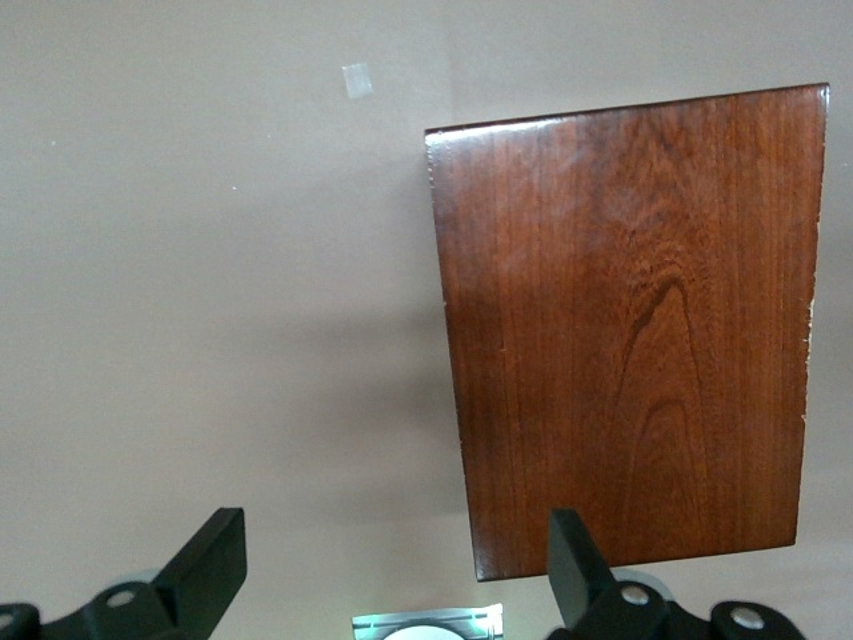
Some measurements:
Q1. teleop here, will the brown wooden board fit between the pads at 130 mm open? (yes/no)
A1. No.

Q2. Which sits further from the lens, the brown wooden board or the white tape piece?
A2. white tape piece

